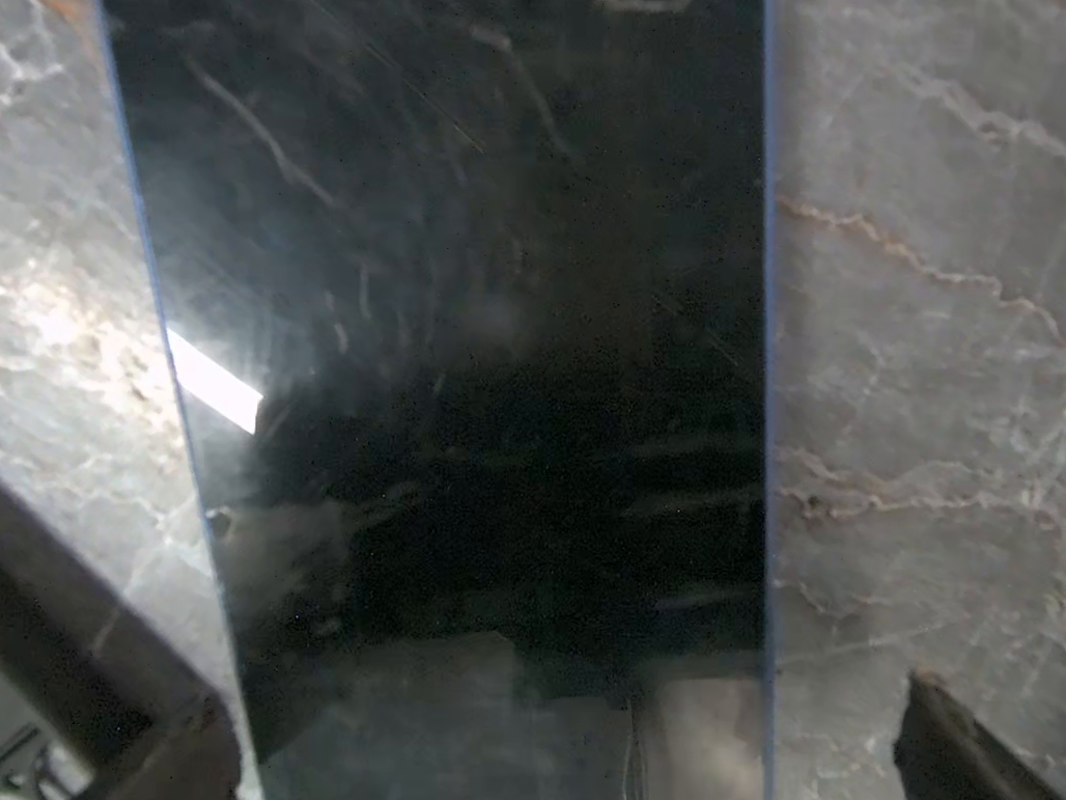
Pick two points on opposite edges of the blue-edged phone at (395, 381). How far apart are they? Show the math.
Physical size ~ 7.2 cm
Endpoints: (174, 396), (768, 357)
Size in the image = sqrt((768 - 174)**2 + (396 - 357)**2) = 595 px
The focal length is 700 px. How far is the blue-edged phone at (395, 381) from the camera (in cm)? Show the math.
Distance from the camera = focal length * physical size / size in the image = 700 * 7.2 / 595 = 8.5 cm
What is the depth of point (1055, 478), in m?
0.098
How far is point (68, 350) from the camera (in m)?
0.092
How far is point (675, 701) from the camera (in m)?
0.095
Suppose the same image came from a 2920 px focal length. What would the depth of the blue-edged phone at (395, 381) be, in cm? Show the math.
Distance from the camera = focal length * physical size / size in the image = 2920 * 7.2 / 595 = 35.3 cm
